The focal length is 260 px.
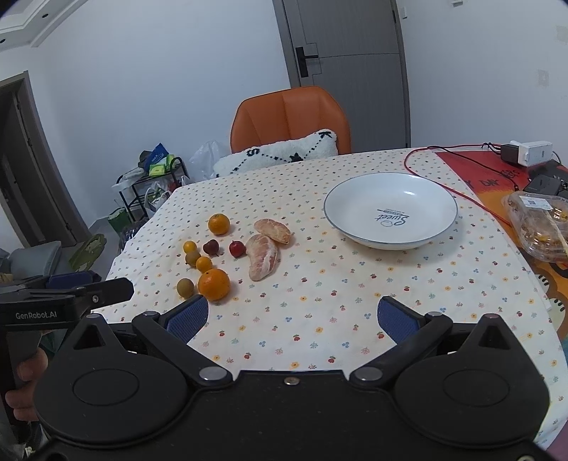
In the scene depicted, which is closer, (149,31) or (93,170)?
(149,31)

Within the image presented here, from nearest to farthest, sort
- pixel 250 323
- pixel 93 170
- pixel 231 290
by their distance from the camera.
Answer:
pixel 250 323 → pixel 231 290 → pixel 93 170

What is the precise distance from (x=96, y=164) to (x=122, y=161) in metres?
0.35

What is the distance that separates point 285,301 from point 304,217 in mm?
184

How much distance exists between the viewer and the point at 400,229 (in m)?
0.37

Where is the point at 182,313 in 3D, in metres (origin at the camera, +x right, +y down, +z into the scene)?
(-0.047, 0.034, 0.104)

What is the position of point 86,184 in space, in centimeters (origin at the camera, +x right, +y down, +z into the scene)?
(-218.5, -52.9, 215.6)

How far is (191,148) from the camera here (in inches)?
79.40

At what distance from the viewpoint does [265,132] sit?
40.56 inches

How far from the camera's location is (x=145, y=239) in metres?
0.51

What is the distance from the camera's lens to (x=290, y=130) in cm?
105.4

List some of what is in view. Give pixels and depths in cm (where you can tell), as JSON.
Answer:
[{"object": "empty white bowl", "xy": [391, 210], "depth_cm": 41.6}, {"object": "red cable", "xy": [461, 194]}, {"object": "small red fruit", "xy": [237, 248], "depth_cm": 39.8}]

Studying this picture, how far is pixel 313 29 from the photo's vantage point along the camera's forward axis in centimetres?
145.8

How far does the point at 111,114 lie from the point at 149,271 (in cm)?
223.0

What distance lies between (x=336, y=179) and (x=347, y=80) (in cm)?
154.8

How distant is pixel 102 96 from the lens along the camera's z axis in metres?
1.66

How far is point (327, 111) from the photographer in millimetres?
970
